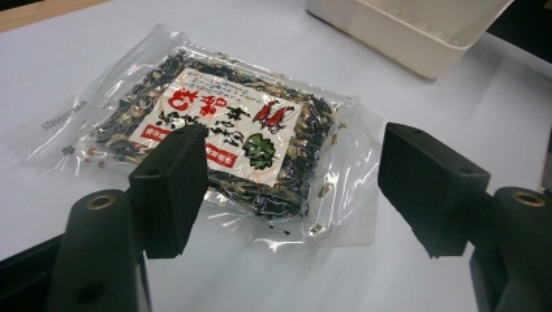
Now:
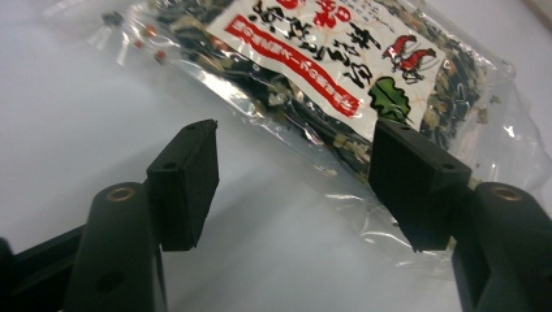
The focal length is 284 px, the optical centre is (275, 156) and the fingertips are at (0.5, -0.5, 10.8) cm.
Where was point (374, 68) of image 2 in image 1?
[246, 131]
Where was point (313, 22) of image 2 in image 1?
[199, 114]
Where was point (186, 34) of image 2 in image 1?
[117, 145]
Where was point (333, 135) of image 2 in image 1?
[218, 182]
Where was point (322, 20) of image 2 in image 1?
[206, 110]
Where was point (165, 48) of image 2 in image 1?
[104, 158]
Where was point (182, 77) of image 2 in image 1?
[117, 173]
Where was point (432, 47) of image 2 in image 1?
[291, 104]
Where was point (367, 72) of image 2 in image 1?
[240, 135]
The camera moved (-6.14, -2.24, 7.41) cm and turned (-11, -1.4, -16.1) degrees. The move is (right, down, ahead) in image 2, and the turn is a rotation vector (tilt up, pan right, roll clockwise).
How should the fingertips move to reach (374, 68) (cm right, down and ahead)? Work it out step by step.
Same point in image 1: (246, 131)
Lens distortion: small
Without the rotation = (246, 131) rotated by (11, 1.4, 16.1) degrees = (268, 69)
Disparity in x = 268 - 374 = -106 px
Pixels from centre = 268 - 275 = -7 px
Depth = (focal length × move right - pixels from centre × move ahead) / disparity = (284 × (-6.14) - (-7) × 7.41) / (-106) = (-1743.76 - (-51.87)) / (-106) = -1691.89 / (-106) = 16.0 cm
Right of the camera = (x - centre x) × depth / focal length = (374 - 275) × 16.0 / 284 = 5.6 cm
Down from the camera = (y - centre y) × depth / focal length = (68 - 156) × 16.0 / 284 = -5.0 cm
From the fingertips = (right, down, depth) - fingertips = (5.6, -5.0, 16.0) - (0.5, -0.5, 10.8) = (5.1, -4.5, 5.2) cm
Is that point where the fingertips would close? no
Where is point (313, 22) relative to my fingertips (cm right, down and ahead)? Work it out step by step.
Same point in image 1: (199, 114)
Lens distortion: small
Without the rotation = (199, 114) rotated by (11, 1.4, 16.1) degrees = (226, 37)
Disparity in x = 226 - 313 = -87 px
Pixels from centre = 226 - 275 = -49 px
Depth = (focal length × move right - pixels from centre × move ahead) / disparity = (284 × (-6.14) - (-49) × 7.41) / (-87) = (-1743.76 - (-363.09)) / (-87) = -1380.67 / (-87) = 15.9 cm
Right of the camera = (x - centre x) × depth / focal length = (313 - 275) × 15.9 / 284 = 2.1 cm
Down from the camera = (y - centre y) × depth / focal length = (22 - 156) × 15.9 / 284 = -7.5 cm
From the fingertips = (right, down, depth) - fingertips = (2.1, -7.5, 15.9) - (0.5, -0.5, 10.8) = (1.6, -7.0, 5.1) cm
Is that point where the fingertips would close? no
